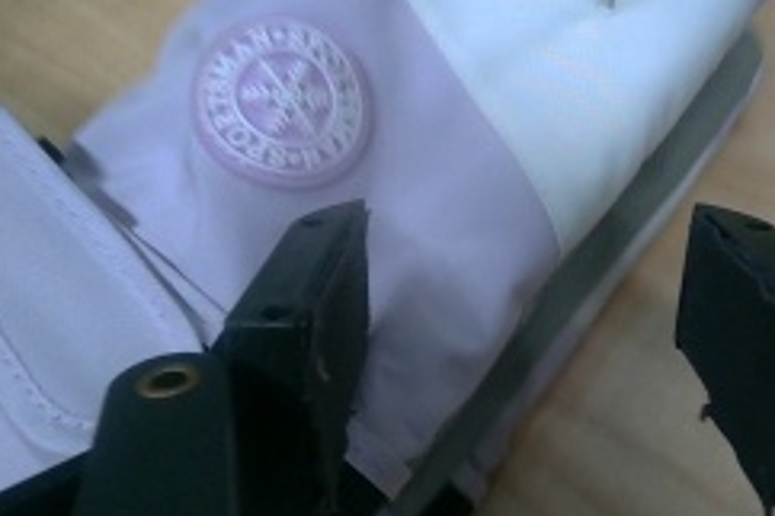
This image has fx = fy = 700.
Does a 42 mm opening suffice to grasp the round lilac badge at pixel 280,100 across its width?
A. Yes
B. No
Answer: A. Yes
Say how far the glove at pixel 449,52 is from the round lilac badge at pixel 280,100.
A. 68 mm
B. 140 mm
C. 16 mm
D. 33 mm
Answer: D. 33 mm
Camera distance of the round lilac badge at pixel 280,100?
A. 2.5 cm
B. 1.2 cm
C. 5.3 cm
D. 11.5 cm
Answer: D. 11.5 cm
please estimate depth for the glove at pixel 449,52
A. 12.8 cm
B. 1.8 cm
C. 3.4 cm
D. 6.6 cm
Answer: A. 12.8 cm
